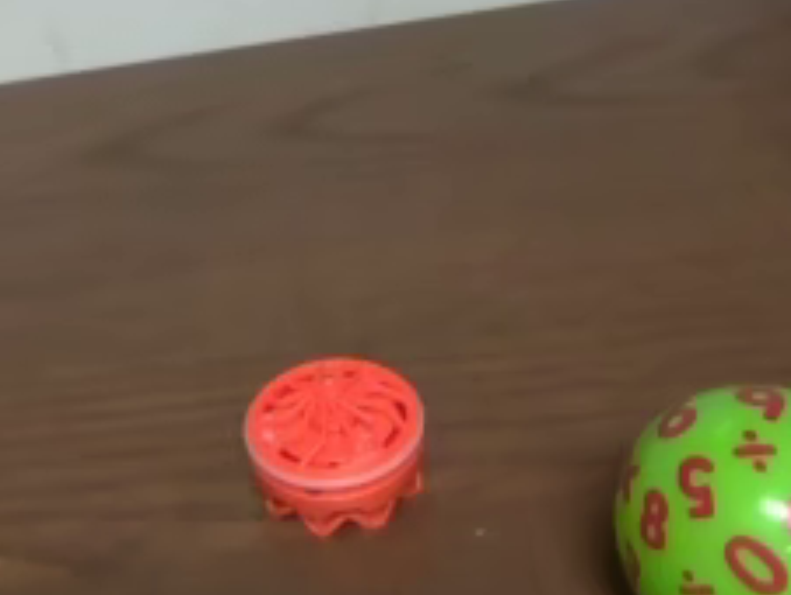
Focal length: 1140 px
Starting at the ball and applying the offset to the orange disc twice, on which side of the orange disc do you land, right or left? -> left
If the orange disc were exchanged with the ball, would the orange disc have to travel rightward in the camera's view? -> yes
